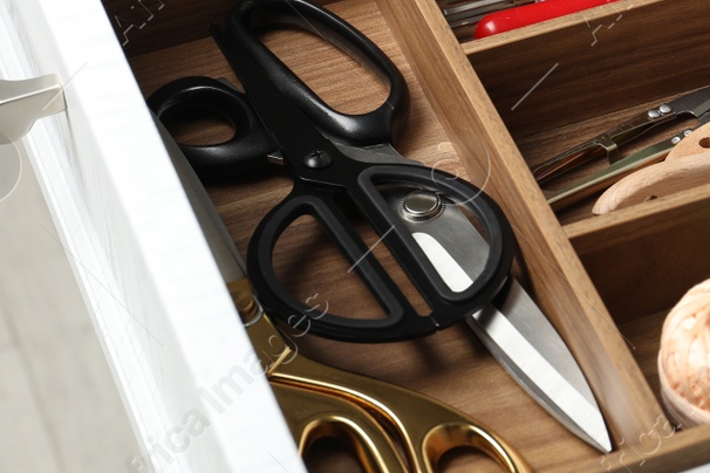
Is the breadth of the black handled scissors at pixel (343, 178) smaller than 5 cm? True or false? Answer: False.
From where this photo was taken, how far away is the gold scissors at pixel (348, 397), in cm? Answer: Approximately 68.8 cm.
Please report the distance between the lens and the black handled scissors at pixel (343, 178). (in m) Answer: Approximately 0.749 m.
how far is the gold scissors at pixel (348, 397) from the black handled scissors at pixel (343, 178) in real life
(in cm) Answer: Approximately 8.1 cm.
